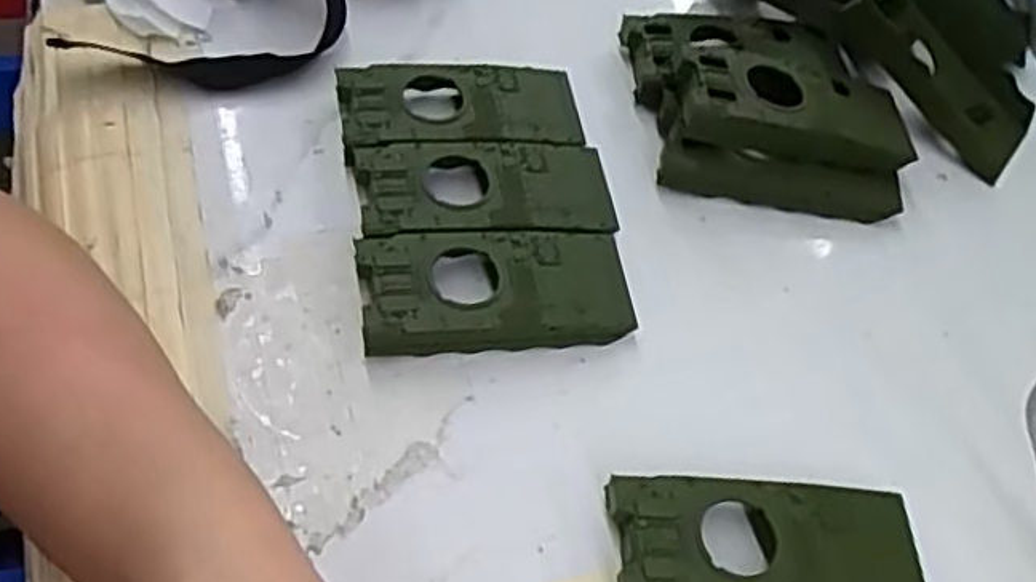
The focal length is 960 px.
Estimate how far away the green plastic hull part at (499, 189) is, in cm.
39.7
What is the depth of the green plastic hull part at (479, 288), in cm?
37.3
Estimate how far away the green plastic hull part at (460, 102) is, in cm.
42.2
